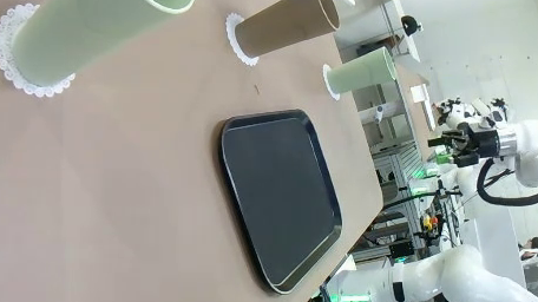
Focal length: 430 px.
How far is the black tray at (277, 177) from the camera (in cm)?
68.7
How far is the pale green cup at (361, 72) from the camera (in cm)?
107.2
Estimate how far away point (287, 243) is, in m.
0.664
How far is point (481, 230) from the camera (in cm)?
263.3
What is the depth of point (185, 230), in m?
0.460
